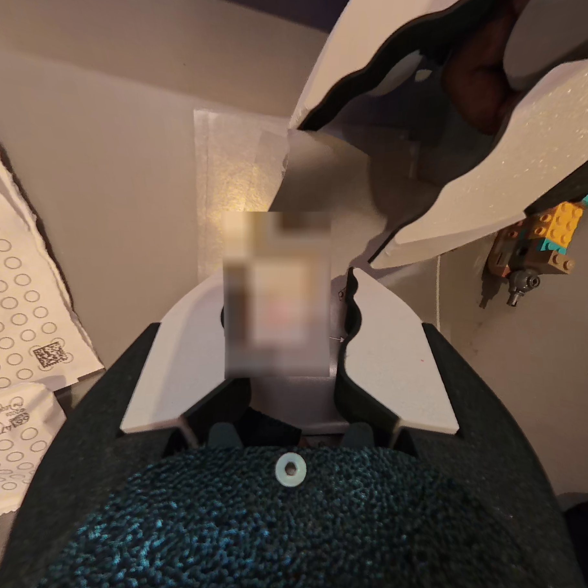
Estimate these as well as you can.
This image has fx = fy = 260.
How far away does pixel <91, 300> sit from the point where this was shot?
about 5.6 inches
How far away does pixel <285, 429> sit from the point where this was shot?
about 6.3 inches
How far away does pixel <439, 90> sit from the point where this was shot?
about 6.4 inches
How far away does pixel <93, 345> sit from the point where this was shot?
about 5.7 inches
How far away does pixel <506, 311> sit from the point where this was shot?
about 7.3 inches
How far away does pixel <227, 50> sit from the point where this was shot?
about 5.6 inches
